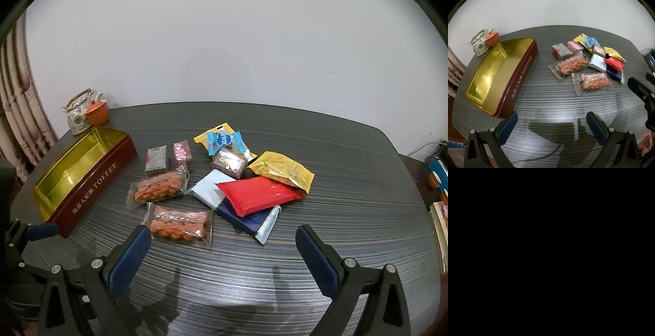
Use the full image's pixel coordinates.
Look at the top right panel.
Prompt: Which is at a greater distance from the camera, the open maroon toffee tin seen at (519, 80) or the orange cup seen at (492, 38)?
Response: The orange cup

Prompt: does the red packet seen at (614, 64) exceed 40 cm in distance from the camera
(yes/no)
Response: No

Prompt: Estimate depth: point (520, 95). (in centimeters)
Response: About 19.2 cm

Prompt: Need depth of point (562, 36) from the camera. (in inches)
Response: About 12.4 in

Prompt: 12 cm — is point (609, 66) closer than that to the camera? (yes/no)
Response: No

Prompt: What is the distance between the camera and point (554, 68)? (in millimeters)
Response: About 225 mm

